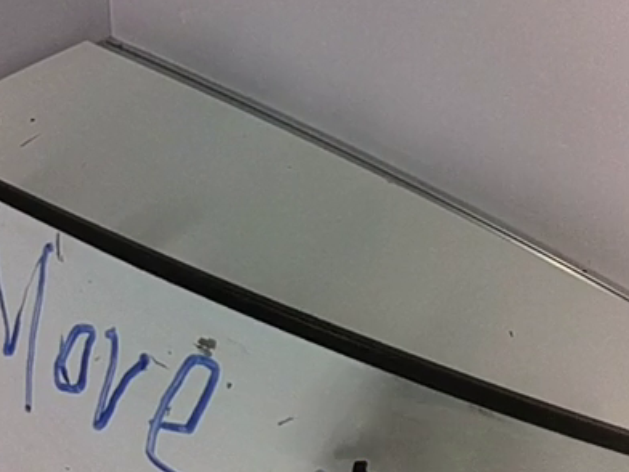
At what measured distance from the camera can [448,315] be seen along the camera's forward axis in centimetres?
41.5

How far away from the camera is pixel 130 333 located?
6.60 inches

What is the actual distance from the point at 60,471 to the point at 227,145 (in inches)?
15.70

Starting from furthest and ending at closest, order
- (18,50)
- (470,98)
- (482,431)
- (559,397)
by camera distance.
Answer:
(18,50), (470,98), (559,397), (482,431)

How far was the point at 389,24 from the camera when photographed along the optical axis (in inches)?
18.98

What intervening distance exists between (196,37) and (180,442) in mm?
574

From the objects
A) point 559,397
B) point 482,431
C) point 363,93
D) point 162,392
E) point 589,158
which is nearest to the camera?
point 482,431

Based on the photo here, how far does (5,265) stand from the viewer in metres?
0.180

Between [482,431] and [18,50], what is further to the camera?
[18,50]

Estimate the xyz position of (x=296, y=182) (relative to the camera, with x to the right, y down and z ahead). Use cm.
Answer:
(-1.7, -5.0, 51.0)

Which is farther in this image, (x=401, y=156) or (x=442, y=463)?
(x=401, y=156)

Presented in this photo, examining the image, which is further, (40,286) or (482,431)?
(40,286)

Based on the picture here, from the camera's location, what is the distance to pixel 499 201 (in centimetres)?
51.1

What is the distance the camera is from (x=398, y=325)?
15.87 inches

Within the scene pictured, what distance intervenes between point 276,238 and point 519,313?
207 millimetres

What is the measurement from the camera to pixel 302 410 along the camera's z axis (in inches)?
6.11

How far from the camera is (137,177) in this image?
19.41 inches

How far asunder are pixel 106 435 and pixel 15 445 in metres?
0.053

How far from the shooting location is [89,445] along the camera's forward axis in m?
0.179

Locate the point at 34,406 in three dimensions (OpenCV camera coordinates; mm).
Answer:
(-106, 65, 185)

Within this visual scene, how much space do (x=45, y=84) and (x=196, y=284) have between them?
56.8 centimetres

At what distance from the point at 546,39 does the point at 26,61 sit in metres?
0.630

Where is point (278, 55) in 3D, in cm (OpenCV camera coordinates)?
(-4.0, -19.6, 58.0)
